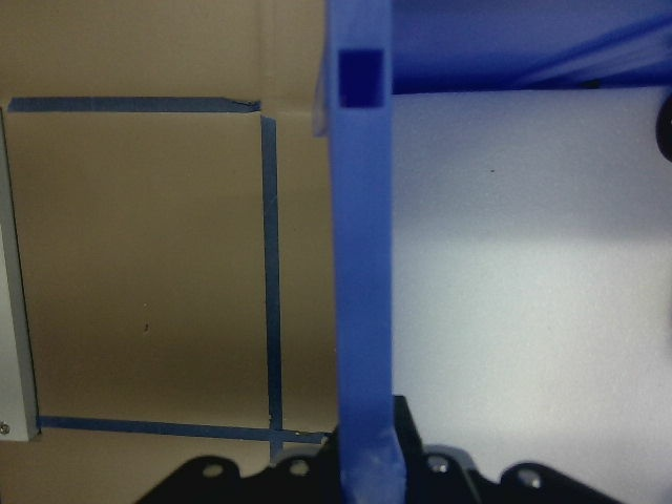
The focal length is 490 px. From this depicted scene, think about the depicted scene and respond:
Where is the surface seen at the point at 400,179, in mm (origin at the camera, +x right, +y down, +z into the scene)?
(38, -46, 306)

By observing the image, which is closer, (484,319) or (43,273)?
(484,319)

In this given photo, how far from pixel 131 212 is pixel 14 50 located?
135 millimetres

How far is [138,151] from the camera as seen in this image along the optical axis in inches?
13.28

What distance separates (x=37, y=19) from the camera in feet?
1.07

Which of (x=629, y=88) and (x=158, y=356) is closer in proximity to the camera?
(x=629, y=88)

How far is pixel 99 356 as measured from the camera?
0.37m

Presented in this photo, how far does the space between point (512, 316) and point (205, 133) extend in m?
0.24

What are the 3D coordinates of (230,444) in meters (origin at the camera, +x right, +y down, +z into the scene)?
(-0.084, 0.148, 0.371)

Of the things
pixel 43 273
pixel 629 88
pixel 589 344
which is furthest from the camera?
pixel 43 273

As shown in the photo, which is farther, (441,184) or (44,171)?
(44,171)

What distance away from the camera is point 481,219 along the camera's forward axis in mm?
310

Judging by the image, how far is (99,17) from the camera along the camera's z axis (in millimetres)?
324

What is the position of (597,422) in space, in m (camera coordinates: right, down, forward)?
(0.178, 0.118, 0.334)

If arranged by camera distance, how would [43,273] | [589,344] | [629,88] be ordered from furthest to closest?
[43,273], [589,344], [629,88]

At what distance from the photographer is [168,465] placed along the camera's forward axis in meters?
0.38

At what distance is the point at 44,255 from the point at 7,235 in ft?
0.10

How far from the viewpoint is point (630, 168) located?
298 millimetres

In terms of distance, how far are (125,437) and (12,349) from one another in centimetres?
10.9

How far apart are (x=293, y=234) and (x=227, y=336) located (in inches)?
3.59

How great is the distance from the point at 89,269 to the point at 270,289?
13.5cm

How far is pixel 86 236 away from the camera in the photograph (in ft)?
1.16

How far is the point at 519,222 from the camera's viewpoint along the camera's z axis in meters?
0.31
